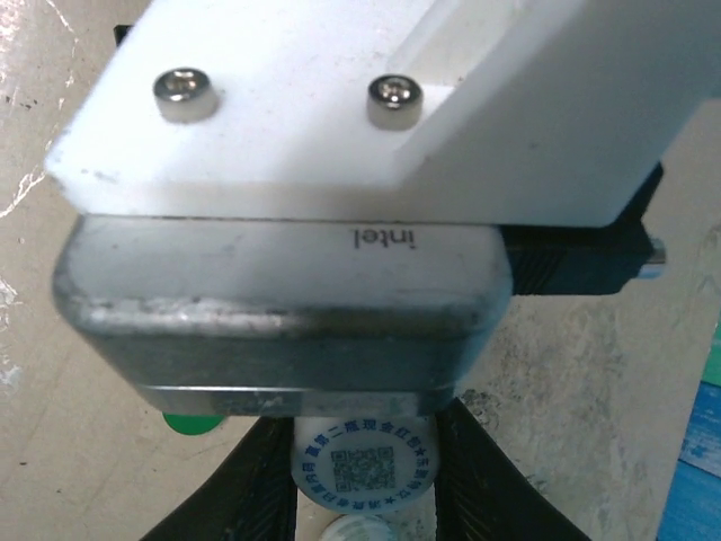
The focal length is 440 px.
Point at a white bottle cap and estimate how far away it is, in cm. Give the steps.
Location: (358, 464)
Edge pixels: (292, 466), (438, 466)
Size in pixels = 438 − 292 = 146 px
Physical size ≈ 2.7 cm
Depth = focal length × physical size ÷ size in pixels = 440 × 2.7 ÷ 146 = 8.1 cm
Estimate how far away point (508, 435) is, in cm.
38.9
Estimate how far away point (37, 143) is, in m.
0.234
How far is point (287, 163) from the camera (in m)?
0.037
